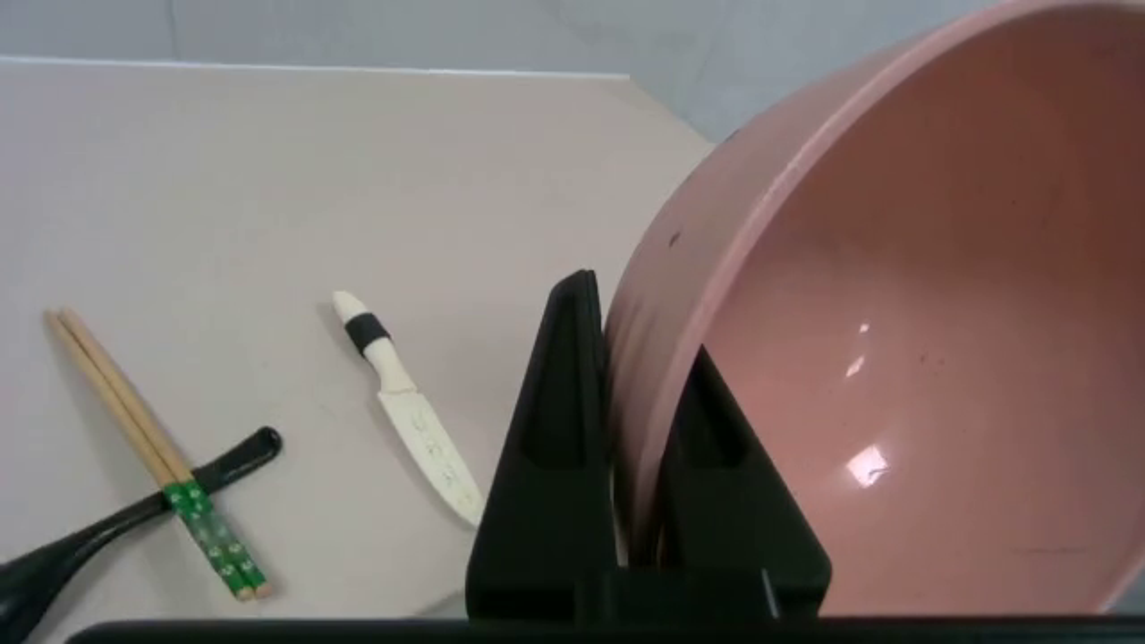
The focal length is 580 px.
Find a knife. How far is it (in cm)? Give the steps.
Position in the image: (410, 415)
Endpoints: (388, 419), (425, 397)
Span in pixels = √((425 − 388)² + (419 − 397)²) = 43 px
Physical span ≈ 2.8 cm
Depth = focal length × physical span ÷ span in pixels = 580 × 2.8 ÷ 43 = 37.8 cm
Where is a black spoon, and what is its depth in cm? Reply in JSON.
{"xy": [108, 526], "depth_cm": 26.9}
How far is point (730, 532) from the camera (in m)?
0.068
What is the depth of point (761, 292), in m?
0.145
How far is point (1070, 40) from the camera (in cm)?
9.3
